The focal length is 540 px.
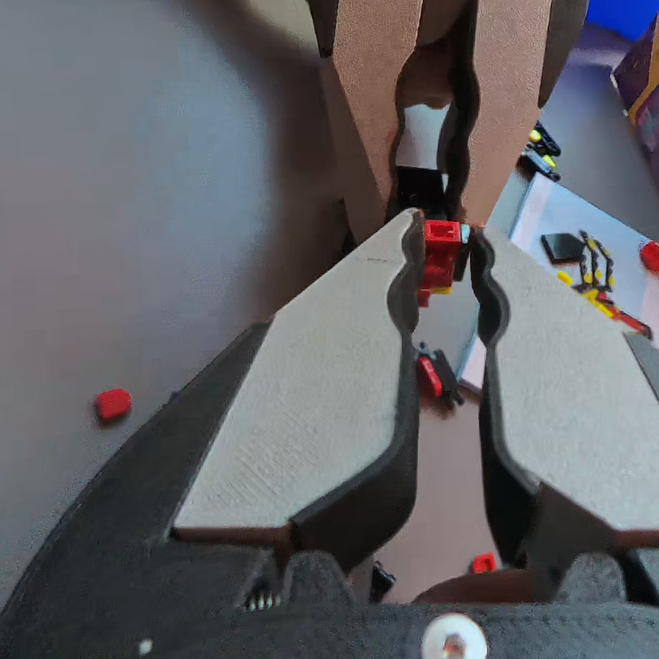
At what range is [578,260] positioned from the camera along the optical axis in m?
0.24

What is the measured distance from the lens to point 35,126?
8.62 inches

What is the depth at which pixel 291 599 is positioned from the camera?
0.06 m

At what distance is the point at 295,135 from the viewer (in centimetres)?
24.4

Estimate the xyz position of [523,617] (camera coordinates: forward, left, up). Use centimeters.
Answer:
(5.2, -1.9, -2.7)

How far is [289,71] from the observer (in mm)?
263

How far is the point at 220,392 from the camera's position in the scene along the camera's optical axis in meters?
0.09

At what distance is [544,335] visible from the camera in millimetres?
89

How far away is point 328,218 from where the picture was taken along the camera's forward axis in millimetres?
226

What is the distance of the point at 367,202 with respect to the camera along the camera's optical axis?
159 mm
